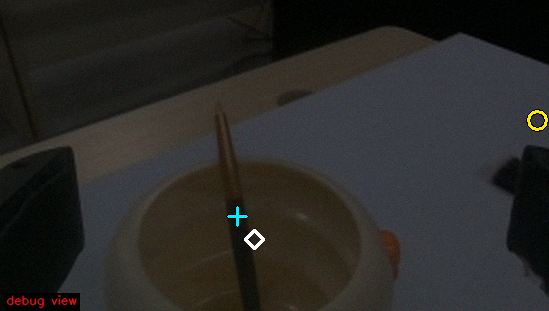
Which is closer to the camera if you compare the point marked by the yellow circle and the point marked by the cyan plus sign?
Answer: point marked by the cyan plus sign
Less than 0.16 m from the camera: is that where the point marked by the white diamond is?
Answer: no
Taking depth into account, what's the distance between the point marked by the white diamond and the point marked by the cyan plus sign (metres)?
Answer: 0.033
